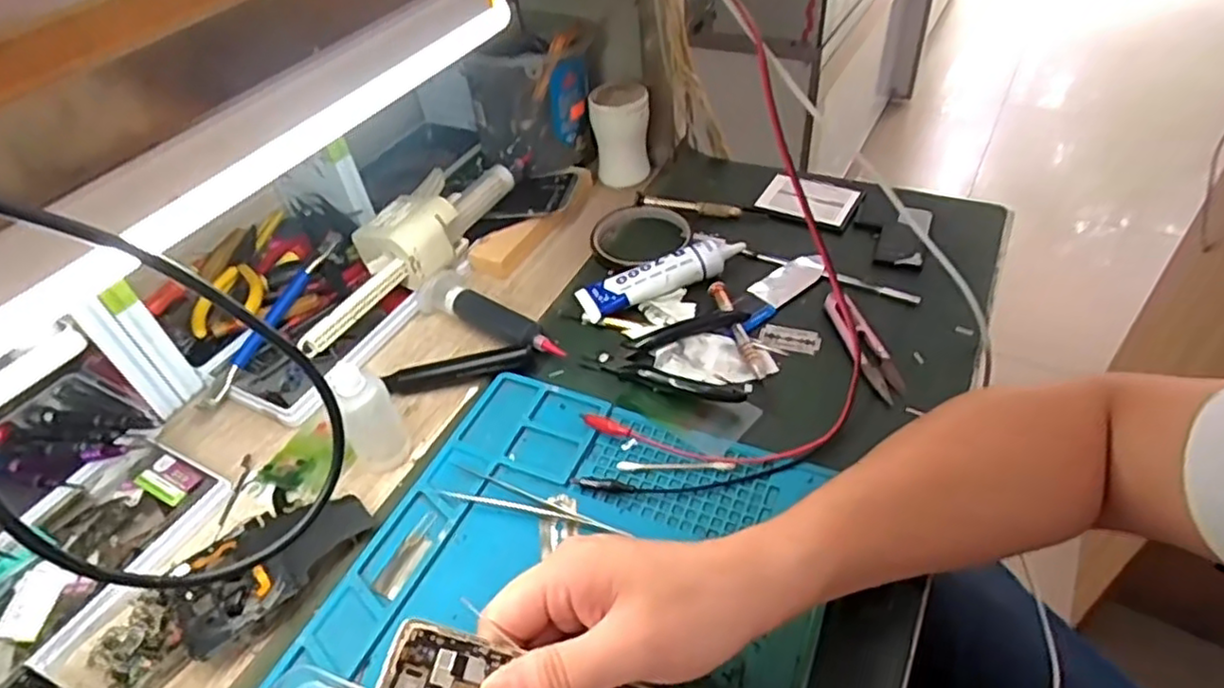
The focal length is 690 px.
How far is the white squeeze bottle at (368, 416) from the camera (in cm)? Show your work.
Edges: (342, 360), (386, 471)
Physical span: about 7.5 cm
Apparent span = sqrt((386 - 342)^2 + (471 - 360)^2) = 119 px
Depth = focal length * physical span / apparent span = 690 * 7.5 / 119 = 43.5 cm
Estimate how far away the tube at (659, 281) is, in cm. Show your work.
Edges: (581, 307), (745, 243)
Physical span: about 13.6 cm
Apparent span = sqrt((745 - 581)^2 + (307 - 243)^2) = 176 px
Depth = focal length * physical span / apparent span = 690 * 13.6 / 176 = 53.3 cm
